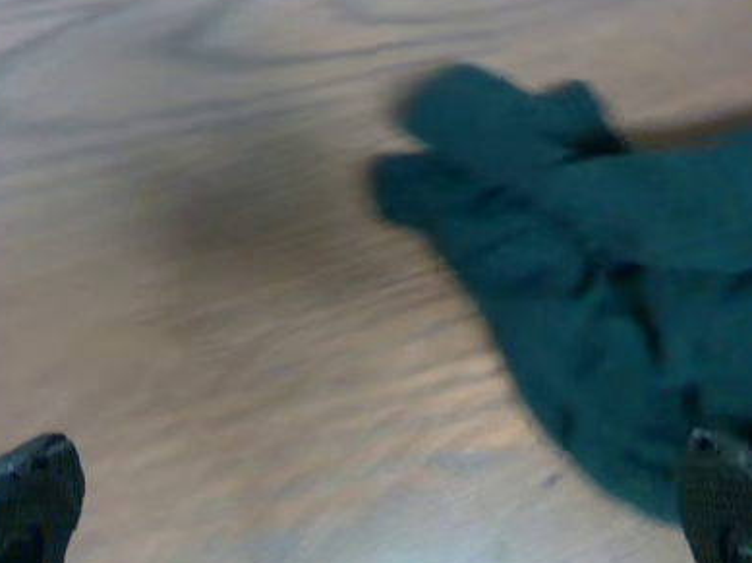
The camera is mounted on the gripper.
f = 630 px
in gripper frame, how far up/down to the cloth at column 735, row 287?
It's 8.1 centimetres down in the gripper's frame.
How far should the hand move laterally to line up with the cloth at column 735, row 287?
Maybe 17.2 centimetres to the right.
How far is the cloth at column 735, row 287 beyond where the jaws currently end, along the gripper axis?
Close to 19.3 centimetres.
